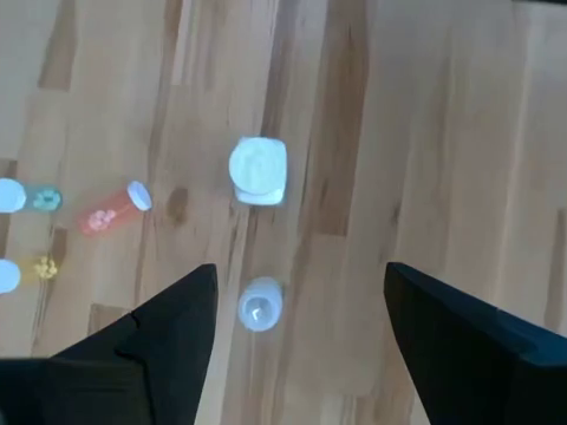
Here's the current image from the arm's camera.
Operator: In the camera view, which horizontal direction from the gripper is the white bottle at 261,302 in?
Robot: left
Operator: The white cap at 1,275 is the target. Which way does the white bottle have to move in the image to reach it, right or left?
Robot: left
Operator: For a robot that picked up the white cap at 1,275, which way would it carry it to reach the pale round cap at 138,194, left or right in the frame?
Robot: right
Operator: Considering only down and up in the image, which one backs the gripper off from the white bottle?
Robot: up
